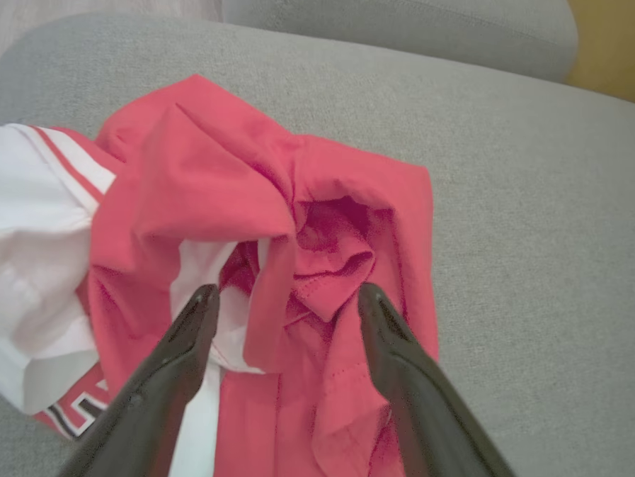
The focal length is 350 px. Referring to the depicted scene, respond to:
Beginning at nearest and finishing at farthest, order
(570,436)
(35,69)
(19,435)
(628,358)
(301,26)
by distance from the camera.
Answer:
(19,435) → (35,69) → (570,436) → (628,358) → (301,26)

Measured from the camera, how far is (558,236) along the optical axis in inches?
16.66

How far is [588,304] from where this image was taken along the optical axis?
40.4cm

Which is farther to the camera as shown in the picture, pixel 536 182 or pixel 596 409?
pixel 536 182

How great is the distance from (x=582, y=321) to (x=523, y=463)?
0.174m

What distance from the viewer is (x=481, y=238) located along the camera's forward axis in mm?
380

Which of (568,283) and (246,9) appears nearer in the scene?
(568,283)

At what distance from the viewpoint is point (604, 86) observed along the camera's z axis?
2.064ft

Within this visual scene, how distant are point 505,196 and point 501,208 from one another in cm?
1.7

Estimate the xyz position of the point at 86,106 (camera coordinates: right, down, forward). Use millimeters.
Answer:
(-180, -103, 259)

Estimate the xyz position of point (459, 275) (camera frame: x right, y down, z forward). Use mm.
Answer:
(133, 35, 347)

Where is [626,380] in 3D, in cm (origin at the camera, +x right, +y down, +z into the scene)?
(31.8, 14.6, 38.6)

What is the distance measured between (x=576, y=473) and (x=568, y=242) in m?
0.234

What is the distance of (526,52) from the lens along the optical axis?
0.643 metres

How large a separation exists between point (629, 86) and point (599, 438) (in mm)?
589

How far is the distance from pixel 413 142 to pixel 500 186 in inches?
4.71

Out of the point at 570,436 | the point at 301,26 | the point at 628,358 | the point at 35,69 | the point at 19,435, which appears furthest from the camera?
the point at 301,26

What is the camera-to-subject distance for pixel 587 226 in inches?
17.57

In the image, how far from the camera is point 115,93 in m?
0.265

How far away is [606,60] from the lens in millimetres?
607

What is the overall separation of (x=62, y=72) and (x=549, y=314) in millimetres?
500

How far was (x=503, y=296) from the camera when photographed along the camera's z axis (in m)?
0.360

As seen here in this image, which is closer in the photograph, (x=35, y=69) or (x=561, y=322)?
(x=35, y=69)
